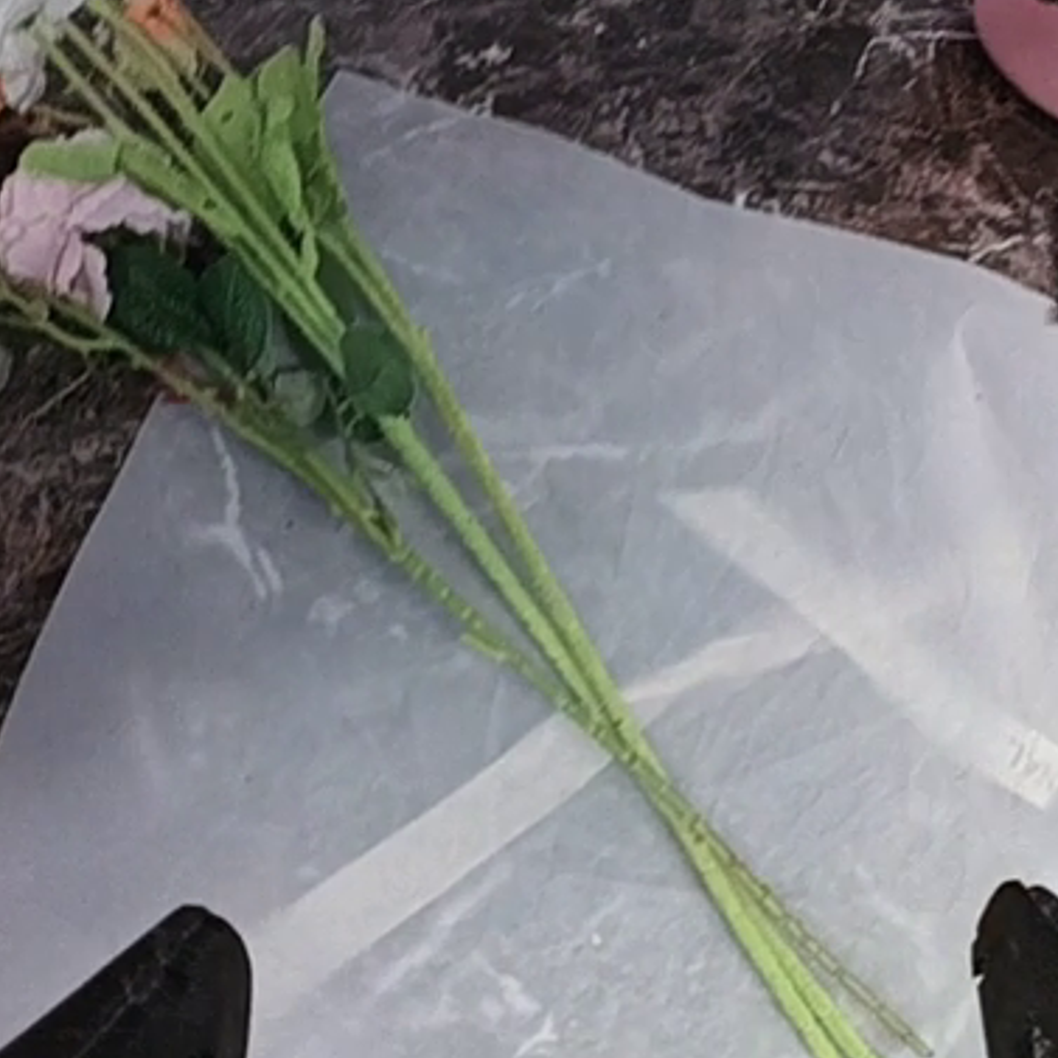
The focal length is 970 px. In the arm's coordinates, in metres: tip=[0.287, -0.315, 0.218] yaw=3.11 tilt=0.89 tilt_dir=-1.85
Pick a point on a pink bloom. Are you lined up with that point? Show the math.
Pink bloom: pixel (46, 223)
Spot straight below the gripper: (420, 902)
Gap right in the image ≈ -0.138 m
Gap up in the image ≈ 0.189 m
Image right, in the arm's axes = (cos(yaw), sin(yaw)) = (cos(3.11), sin(3.11)) = (-1.000, 0.032)
Image up, in the arm's axes = (-sin(yaw), cos(yaw)) = (-0.032, -1.000)
Move = gap right × image right + gap up × image up = -0.138 × (-1.000, 0.032) + 0.189 × (-0.032, -1.000) = (0.132, -0.193) m
Target = tip + move = (0.287, -0.315) + (0.132, -0.193) = (0.419, -0.508) m
Length of the move = √(0.132² + (-0.193)²) = 0.234 m
Lined up (within 0.02 m)? 0.234 ≥ 0.02, so no
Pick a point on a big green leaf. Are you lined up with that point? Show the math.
Big green leaf: pixel (158, 310)
Spot straight below the gripper: (420, 902)
Gap right in the image ≈ -0.099 m
Gap up in the image ≈ 0.175 m
Image right, in the arm's axes = (cos(yaw), sin(yaw)) = (cos(3.11), sin(3.11)) = (-1.000, 0.032)
Image up, in the arm's axes = (-sin(yaw), cos(yaw)) = (-0.032, -1.000)
Move = gap right × image right + gap up × image up = -0.099 × (-1.000, 0.032) + 0.175 × (-0.032, -1.000) = (0.093, -0.178) m
Target = tip + move = (0.287, -0.315) + (0.093, -0.178) = (0.380, -0.493) m
Length of the move = √(0.093² + (-0.178)²) = 0.201 m
Lined up (within 0.02 m)? 0.201 ≥ 0.02, so no
